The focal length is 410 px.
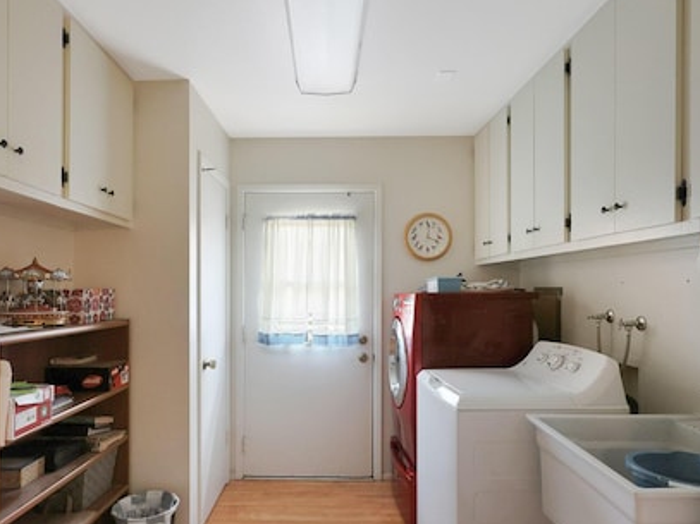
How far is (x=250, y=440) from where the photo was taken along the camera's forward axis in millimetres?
2832

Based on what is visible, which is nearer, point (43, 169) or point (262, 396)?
point (43, 169)

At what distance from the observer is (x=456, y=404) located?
1579mm

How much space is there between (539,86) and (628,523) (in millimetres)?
1900

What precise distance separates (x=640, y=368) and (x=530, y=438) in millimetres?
610

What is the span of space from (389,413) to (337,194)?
1.60 m

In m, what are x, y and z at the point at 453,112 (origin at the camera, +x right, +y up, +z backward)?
(0.62, 0.90, -2.70)

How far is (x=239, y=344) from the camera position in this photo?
288 centimetres

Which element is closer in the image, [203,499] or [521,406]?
[521,406]

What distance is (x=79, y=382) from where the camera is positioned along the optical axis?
1766 millimetres

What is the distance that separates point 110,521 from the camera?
1.89m

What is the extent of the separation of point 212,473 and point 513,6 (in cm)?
277

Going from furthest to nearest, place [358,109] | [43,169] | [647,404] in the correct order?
[358,109] → [647,404] → [43,169]

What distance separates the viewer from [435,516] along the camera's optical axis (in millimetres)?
1768

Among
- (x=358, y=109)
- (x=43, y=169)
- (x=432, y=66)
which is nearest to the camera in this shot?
(x=43, y=169)

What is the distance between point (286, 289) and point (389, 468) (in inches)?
57.9

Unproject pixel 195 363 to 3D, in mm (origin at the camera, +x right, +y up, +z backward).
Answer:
(-835, -549, -2117)

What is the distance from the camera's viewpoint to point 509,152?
8.16 ft

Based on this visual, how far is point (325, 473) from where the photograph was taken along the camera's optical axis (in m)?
2.83

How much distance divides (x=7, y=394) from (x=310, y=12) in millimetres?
1664

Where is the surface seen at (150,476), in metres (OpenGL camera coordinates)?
(-1.02, -1.10, -1.96)

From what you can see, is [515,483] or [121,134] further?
[121,134]

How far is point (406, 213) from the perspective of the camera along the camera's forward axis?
3056 millimetres
